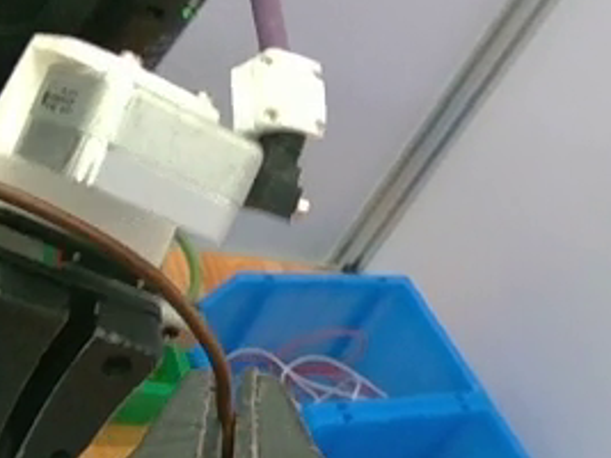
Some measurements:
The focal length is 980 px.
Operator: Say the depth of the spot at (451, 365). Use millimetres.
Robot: Roughly 895 mm.
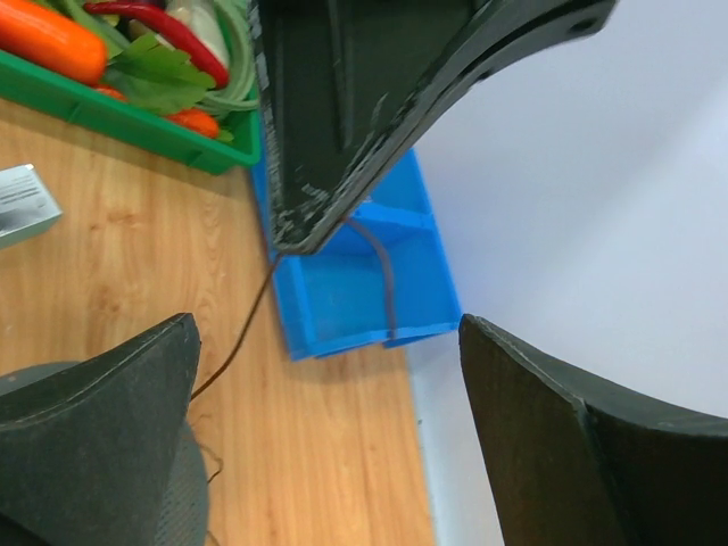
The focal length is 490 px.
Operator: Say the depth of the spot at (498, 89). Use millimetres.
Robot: Roughly 739 mm.
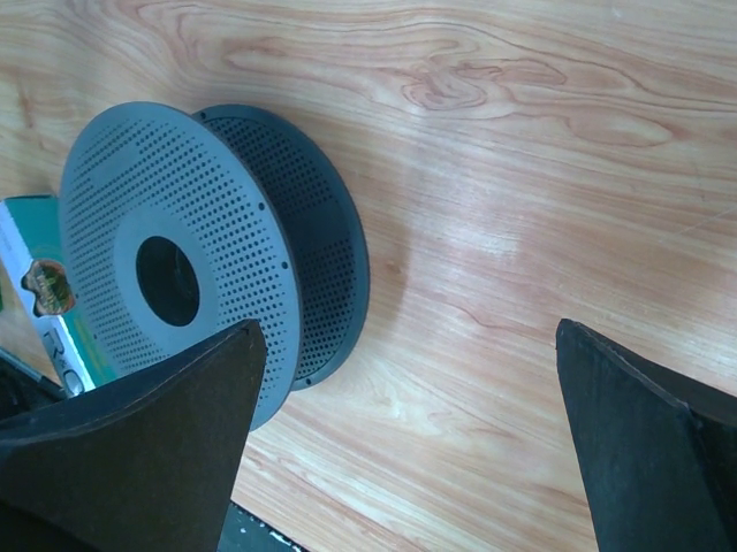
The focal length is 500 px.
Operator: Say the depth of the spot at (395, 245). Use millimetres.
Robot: Roughly 283 mm.
